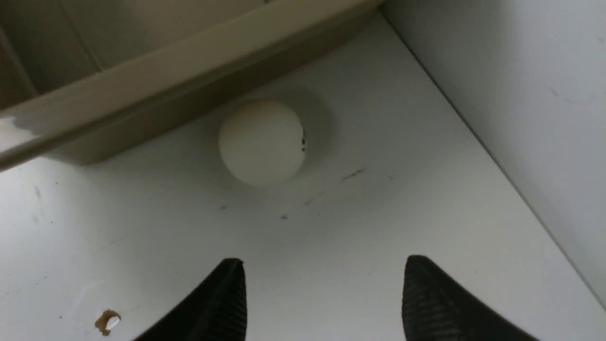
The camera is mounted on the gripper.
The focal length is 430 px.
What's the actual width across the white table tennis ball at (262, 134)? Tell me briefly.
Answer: It's about 3.9 cm across.
